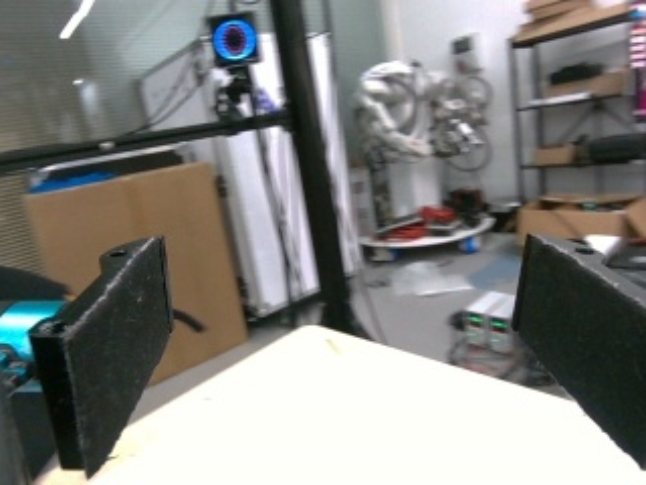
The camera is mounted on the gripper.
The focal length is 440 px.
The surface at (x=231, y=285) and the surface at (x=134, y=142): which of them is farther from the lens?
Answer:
The surface at (x=231, y=285)
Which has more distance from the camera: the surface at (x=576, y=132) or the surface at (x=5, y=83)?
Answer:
The surface at (x=576, y=132)
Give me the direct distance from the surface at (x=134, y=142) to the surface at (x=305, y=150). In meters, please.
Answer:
About 0.52 m
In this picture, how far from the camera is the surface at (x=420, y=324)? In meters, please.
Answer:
About 2.11 m
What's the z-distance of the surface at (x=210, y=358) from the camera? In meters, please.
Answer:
About 2.00 m
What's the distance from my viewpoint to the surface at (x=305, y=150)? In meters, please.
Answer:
About 1.38 m
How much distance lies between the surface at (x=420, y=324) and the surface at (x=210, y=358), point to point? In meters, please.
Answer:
About 1.00 m
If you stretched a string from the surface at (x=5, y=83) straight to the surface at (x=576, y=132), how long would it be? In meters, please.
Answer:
About 3.40 m
